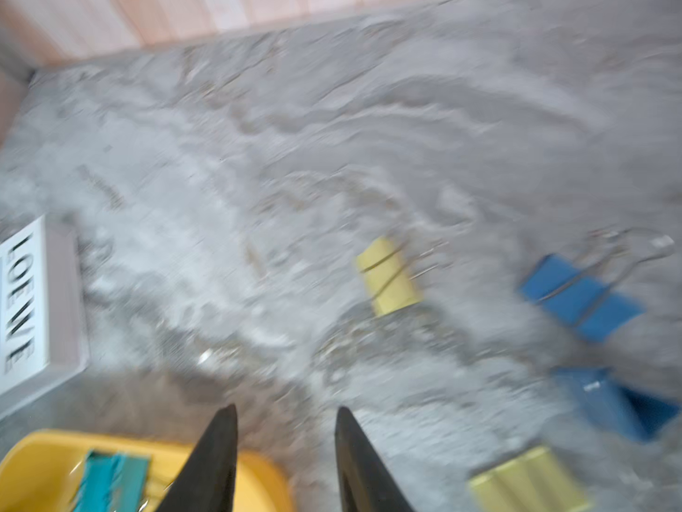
point 82,203 depth (from camera) (centimeters): 36.0
depth of point 57,350 (centimeters): 26.5
more distant of point 143,45 / point 519,212: point 143,45
relative depth point 207,127 wrt point 10,458 (centimeters): 15.6
point 180,165 camera depth (centimeters): 34.9
